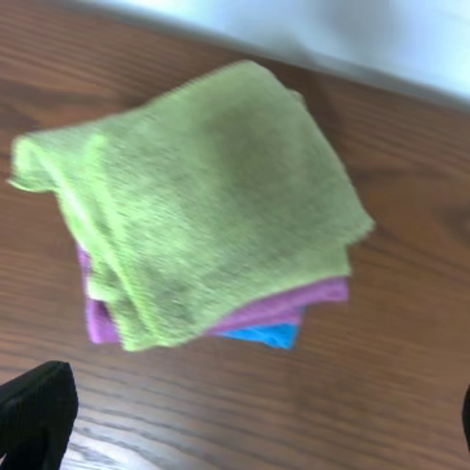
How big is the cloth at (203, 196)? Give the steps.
Physical span ≈ 14.7 cm
Edges: (85, 246), (329, 145)
Span in the image = √((329 − 85)² + (246 − 145)²) = 264 px
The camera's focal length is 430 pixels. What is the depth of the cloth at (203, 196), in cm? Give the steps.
Depth = focal length × physical span ÷ span in the image = 430 × 14.7 ÷ 264 = 23.9 cm
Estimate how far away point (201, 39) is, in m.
0.377
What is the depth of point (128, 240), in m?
0.217
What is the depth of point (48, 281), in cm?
33.2
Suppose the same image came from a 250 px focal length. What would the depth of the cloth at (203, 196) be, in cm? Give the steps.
Depth = focal length × physical span ÷ span in the image = 250 × 14.7 ÷ 264 = 13.9 cm
